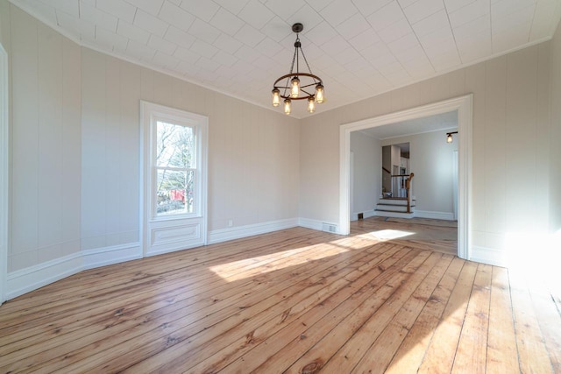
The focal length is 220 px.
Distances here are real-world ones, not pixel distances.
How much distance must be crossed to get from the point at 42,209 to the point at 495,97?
245 inches

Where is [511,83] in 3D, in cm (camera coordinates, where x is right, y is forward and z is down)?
(328, 307, -147)

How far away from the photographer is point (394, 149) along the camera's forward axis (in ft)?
34.9

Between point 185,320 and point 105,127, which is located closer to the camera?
point 185,320

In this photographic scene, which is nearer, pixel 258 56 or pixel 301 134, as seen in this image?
pixel 258 56

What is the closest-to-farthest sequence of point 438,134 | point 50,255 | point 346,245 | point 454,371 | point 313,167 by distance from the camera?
point 454,371
point 50,255
point 346,245
point 313,167
point 438,134

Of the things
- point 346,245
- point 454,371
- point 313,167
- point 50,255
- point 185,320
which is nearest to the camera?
point 454,371

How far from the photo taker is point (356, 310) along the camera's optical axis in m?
2.04

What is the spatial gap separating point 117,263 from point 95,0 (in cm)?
329

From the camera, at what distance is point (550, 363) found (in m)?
1.43

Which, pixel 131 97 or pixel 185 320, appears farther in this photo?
pixel 131 97

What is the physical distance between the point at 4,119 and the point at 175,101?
82.5 inches

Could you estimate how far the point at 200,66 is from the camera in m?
3.56

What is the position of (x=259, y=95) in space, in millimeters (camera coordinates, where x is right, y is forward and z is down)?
(-459, 4633, -1968)

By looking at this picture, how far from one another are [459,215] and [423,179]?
5.05 meters

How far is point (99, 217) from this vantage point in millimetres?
3113

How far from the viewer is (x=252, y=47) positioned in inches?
120

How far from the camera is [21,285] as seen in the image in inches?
91.5

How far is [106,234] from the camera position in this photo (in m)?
3.17

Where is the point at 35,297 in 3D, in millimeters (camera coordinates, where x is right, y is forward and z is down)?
(-2569, 2271, 1158)

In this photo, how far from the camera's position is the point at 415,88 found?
401 centimetres

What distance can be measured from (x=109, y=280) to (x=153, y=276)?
492 mm

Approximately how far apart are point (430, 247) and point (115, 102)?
19.3 ft
